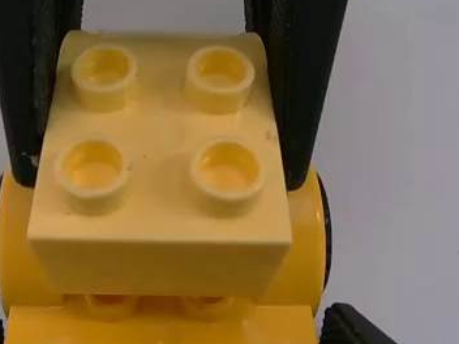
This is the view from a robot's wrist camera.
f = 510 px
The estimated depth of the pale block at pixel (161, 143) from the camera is 7 cm.
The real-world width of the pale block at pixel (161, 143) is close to 3 cm.
